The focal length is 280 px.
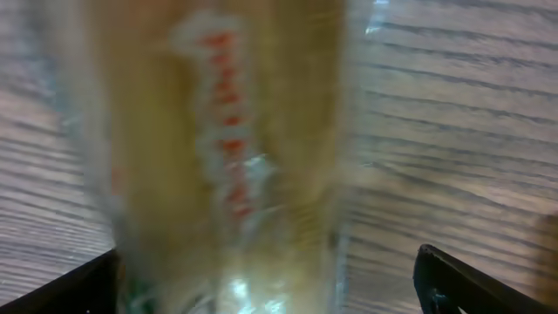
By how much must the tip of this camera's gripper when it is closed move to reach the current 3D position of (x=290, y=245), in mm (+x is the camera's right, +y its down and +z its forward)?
(7, 5, 31)

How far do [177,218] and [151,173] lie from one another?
0.022 meters

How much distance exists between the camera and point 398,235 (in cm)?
12.5

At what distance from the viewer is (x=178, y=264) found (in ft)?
0.421

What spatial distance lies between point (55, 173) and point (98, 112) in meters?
0.033

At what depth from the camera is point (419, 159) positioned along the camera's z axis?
0.370 ft

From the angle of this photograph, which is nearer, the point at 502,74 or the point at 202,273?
the point at 502,74

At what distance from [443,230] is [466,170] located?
0.095 ft

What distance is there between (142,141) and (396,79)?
0.098 metres

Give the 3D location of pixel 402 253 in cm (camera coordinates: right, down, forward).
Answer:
(5.7, 4.4, 12.8)

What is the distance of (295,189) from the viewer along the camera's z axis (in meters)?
0.117

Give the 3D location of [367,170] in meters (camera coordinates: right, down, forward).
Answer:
(0.037, 0.006, 0.114)

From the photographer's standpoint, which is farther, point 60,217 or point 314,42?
point 60,217

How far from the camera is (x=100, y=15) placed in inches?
3.71

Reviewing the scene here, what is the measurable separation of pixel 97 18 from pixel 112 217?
77mm

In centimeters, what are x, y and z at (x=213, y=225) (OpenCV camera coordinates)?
(-2.7, 3.0, 12.2)

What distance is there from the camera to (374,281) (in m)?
0.134

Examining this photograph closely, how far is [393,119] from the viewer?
10.7cm

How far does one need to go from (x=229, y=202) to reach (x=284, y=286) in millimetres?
51

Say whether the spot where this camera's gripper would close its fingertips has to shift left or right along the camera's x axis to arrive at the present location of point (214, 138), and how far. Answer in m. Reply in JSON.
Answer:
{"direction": "left", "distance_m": 0.024}

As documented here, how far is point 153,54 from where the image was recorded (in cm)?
9.9

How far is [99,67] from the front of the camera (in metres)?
0.100

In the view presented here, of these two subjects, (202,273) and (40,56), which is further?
(202,273)

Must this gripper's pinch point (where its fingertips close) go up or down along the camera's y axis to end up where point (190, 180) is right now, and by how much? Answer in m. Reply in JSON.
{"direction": "up", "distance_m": 0.025}

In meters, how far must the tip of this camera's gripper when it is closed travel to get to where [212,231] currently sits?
0.039
